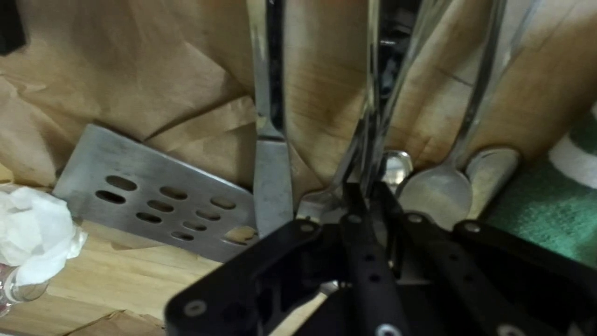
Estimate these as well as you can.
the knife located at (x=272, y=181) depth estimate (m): 0.171
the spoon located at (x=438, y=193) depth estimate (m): 0.164
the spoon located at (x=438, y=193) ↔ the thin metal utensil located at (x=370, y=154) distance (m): 0.042
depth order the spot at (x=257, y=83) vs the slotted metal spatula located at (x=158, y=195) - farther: slotted metal spatula located at (x=158, y=195)
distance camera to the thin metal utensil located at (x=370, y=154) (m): 0.152
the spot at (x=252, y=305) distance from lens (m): 0.087
